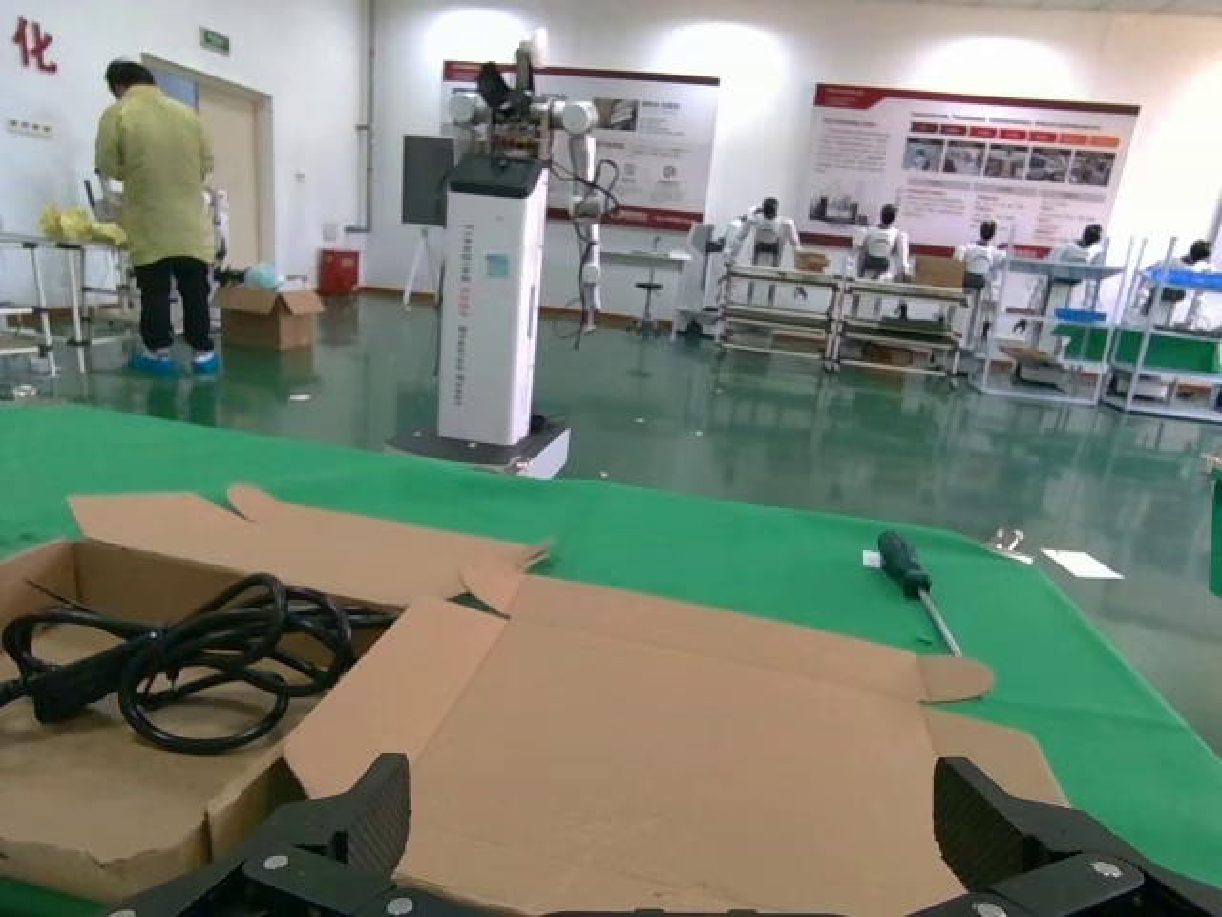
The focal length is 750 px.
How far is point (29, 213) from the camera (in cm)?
447.5
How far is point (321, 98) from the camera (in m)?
6.361
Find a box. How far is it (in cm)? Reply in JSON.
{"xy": [936, 272], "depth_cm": 586.3}
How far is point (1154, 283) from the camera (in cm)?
509.0
